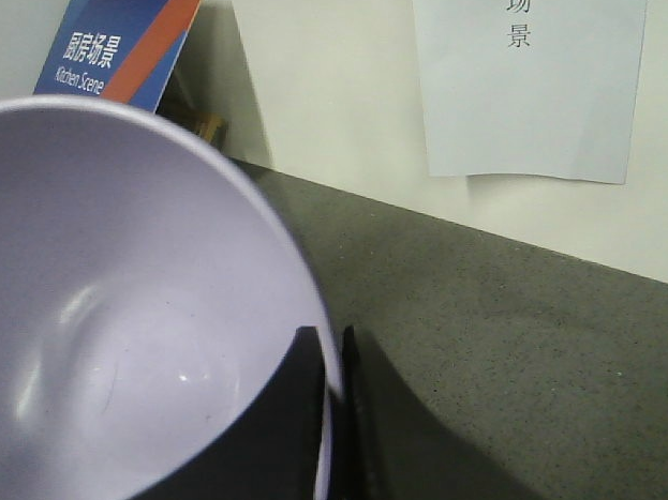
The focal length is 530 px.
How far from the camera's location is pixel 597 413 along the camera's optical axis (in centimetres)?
47.4

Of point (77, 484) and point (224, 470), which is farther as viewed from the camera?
point (77, 484)

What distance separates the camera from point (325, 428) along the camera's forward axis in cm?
10.2

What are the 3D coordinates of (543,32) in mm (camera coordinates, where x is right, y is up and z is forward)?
(193, 202, 495)

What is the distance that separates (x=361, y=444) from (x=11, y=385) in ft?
0.403

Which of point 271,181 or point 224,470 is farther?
point 271,181

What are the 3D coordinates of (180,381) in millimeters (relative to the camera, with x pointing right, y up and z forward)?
(-45, -38, 160)

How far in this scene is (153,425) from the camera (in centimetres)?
15.8

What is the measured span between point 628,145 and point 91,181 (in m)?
0.512

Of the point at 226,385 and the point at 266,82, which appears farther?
the point at 266,82

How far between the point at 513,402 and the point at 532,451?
50 millimetres

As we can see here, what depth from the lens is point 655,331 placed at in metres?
0.528

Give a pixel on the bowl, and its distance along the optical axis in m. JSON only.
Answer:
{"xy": [134, 315], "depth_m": 0.162}

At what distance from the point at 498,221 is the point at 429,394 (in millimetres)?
265

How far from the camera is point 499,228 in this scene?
2.270 ft

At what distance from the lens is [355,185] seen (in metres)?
0.847

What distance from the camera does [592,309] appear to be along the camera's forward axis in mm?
566

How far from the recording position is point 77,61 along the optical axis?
98.1 cm
